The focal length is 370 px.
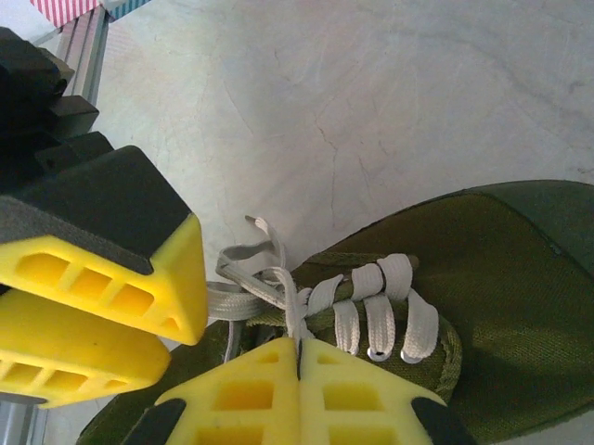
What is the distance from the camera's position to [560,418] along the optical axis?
0.404 ft

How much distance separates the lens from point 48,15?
540 mm

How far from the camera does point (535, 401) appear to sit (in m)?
0.12

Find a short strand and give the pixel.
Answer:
(289, 298)

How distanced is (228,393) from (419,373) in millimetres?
83

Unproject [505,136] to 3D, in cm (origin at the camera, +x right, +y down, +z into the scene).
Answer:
(12.3, -5.0, 20.9)

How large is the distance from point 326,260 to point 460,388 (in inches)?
2.96

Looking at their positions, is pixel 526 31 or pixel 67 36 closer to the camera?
pixel 526 31

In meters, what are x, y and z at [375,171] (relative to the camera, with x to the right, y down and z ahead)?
(0.052, -0.033, 0.231)

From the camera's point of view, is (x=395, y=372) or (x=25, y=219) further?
(x=395, y=372)

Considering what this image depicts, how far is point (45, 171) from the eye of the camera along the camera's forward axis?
10.2cm

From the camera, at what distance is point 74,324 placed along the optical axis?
0.12 meters

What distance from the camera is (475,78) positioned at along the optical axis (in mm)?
235

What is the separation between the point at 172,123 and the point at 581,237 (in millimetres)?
312

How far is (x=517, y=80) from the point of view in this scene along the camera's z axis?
22.3 centimetres

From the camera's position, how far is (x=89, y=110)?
128mm

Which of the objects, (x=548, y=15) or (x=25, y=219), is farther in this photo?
(x=548, y=15)

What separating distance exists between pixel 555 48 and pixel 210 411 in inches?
10.92
